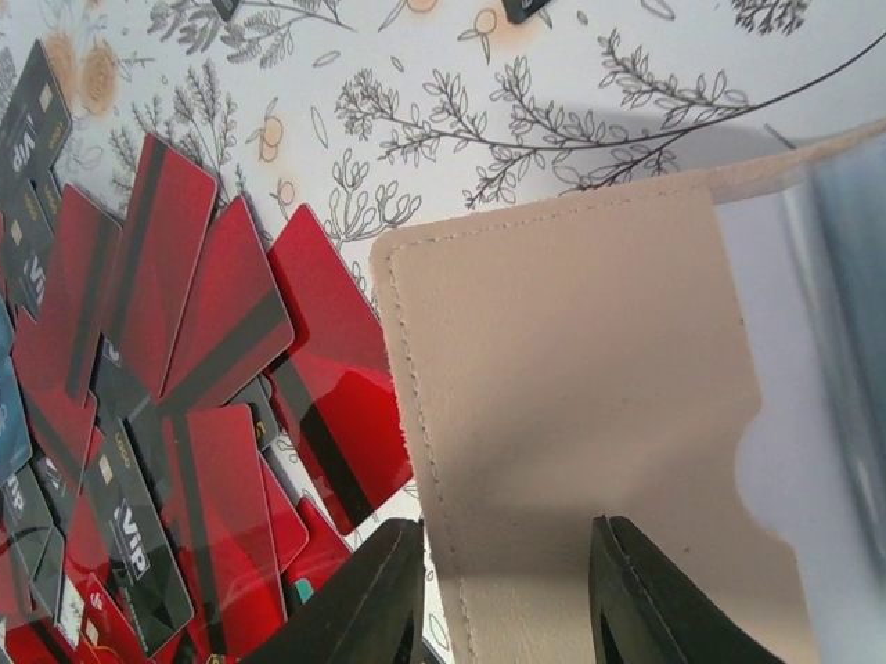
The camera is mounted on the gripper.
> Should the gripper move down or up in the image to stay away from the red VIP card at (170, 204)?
down
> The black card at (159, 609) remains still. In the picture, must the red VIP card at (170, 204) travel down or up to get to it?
down
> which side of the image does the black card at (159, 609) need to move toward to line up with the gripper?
right
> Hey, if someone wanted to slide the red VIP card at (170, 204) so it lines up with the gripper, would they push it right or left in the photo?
right
